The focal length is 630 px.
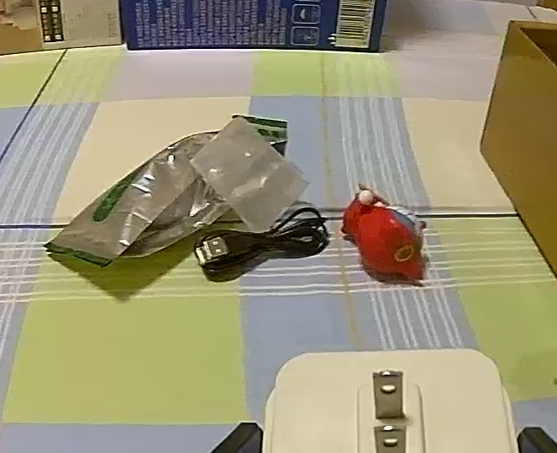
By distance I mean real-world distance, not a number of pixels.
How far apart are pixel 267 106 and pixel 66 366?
0.313 metres

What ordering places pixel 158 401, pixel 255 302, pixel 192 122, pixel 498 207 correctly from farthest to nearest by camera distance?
1. pixel 192 122
2. pixel 498 207
3. pixel 255 302
4. pixel 158 401

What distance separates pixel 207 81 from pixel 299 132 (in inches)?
4.90

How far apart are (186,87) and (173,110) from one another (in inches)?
1.62

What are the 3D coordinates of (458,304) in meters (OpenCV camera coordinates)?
(0.120, 0.051, 0.406)

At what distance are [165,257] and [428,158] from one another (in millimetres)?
240

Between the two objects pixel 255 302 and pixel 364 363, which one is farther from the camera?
pixel 255 302

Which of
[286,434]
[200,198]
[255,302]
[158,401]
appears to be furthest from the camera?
[200,198]

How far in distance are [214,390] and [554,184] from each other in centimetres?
26.8

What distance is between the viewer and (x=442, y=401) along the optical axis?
13.3 centimetres

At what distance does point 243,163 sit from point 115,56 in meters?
0.294

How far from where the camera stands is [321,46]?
2.189 feet

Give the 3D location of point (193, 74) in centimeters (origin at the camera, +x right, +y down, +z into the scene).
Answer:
(-8.9, -15.3, 62.6)

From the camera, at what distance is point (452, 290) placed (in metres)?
0.415

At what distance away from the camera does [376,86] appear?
2.028ft

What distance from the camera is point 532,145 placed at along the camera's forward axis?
43.9cm

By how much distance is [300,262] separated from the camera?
0.435 m

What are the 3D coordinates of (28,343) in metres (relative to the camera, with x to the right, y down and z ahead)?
(-0.162, 0.070, 0.376)

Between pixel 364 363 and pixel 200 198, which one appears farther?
pixel 200 198

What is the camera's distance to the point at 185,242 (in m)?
0.448

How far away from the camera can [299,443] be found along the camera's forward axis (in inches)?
5.11

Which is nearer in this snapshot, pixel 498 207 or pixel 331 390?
pixel 331 390

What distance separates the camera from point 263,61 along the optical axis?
649 millimetres
